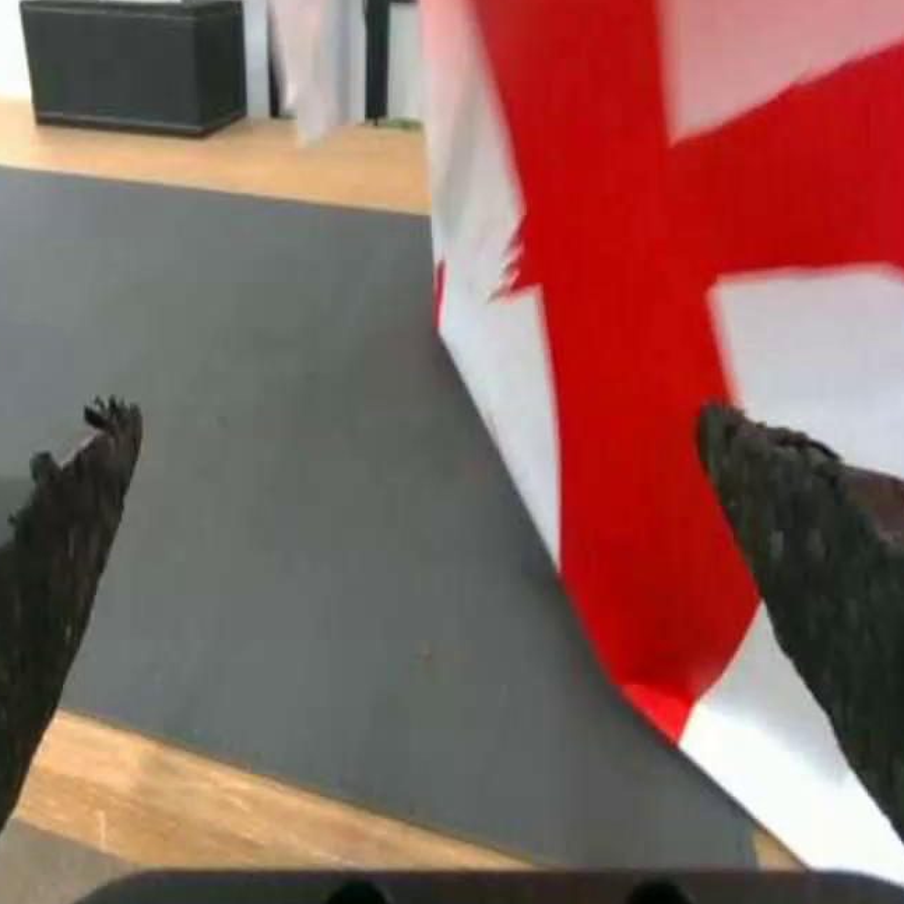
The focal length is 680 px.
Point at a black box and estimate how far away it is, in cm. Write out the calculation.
Pixel: (125, 66)
Edges: (28, 63), (243, 68)
Size in pixels = √((243 − 28)² + (68 − 63)²) = 215 px
True size ≈ 22.8 cm
Distance = focal length × true size ÷ size in pixels = 680 × 22.8 ÷ 215 = 72.1 cm
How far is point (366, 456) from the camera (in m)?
0.302
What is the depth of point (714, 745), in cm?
19.0
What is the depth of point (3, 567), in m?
0.089
